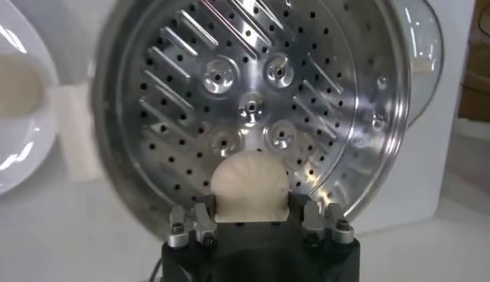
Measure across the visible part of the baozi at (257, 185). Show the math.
Real size ≈ 7.3 cm
Edges: (210, 187), (288, 185)
Apparent size = √((288 - 210)² + (187 - 185)²) = 78 px
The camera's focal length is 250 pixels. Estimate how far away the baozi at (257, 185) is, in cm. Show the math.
Distance from the camera = focal length × real size / apparent size = 250 × 7.3 / 78 = 23.4 cm
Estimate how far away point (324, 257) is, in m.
0.141
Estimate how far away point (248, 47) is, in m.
0.277
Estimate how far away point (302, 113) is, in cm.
31.2
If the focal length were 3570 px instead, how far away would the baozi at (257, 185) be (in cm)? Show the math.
Distance from the camera = focal length × real size / apparent size = 3570 × 7.3 / 78 = 334.1 cm
